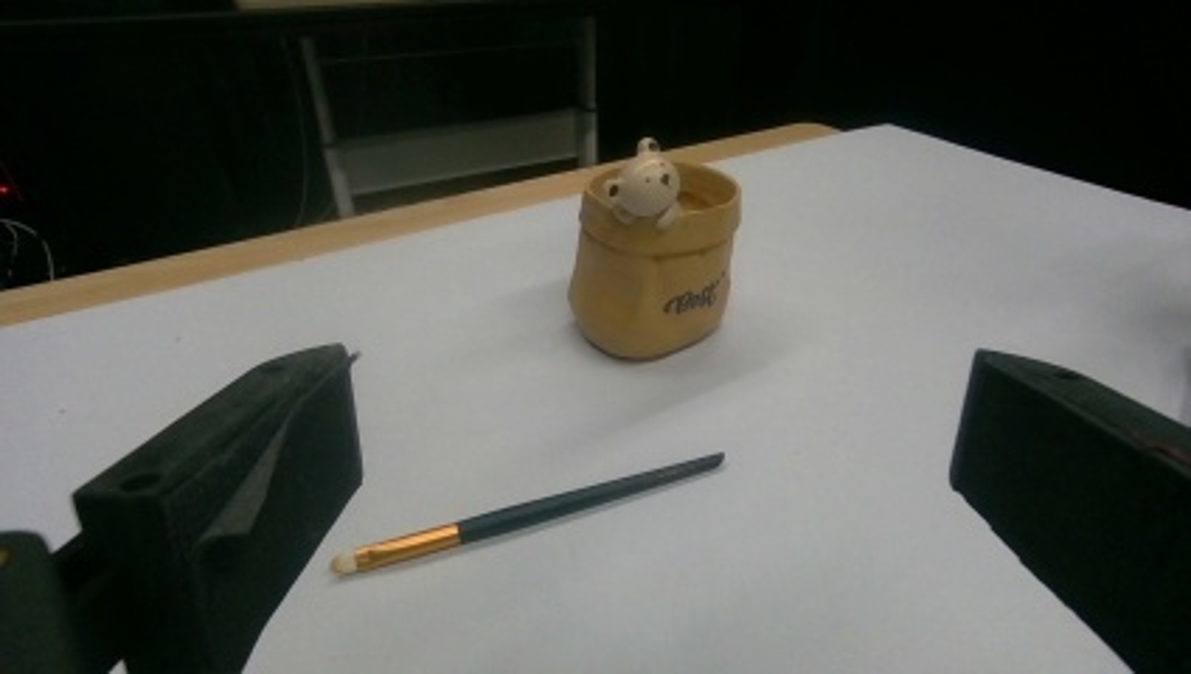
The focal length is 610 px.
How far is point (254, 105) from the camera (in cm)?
153.1
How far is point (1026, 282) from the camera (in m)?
0.378
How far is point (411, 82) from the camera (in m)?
1.620
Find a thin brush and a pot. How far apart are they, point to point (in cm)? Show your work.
Thin brush: pixel (526, 515), depth ~ 22.5 cm
Pot: pixel (653, 265), depth ~ 27.6 cm
Offset in the image plane ~ 11.1 cm
Depth offset = 27.6 - 22.5 = 5.1 cm
Total distance = sqrt(offset in the image plane**2 + depth offset**2) = sqrt(11.1**2 + 5.1**2) = 12.2 cm
